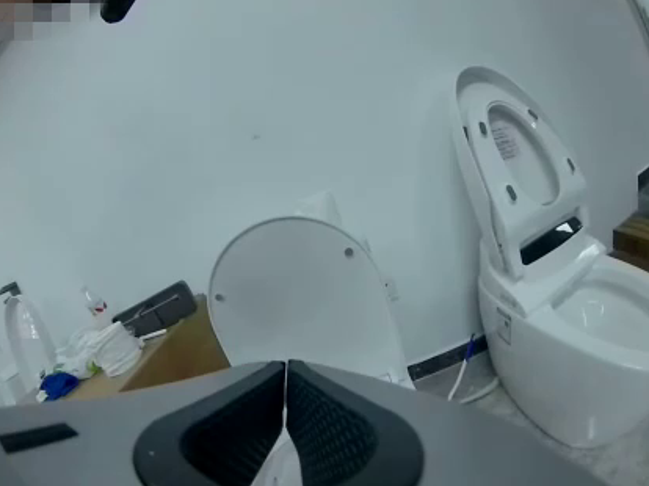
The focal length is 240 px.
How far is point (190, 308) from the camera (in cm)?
66.1
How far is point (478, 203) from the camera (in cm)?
49.8
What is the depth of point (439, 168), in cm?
65.5
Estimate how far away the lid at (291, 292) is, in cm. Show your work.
Real span ~ 37.1 cm
Edge pixels: (209, 283), (392, 305)
Apparent span = sqrt((392 - 209)**2 + (305 - 283)**2) = 184 px
Depth = focal length * real span / apparent span = 240 * 37.1 / 184 = 48.4 cm
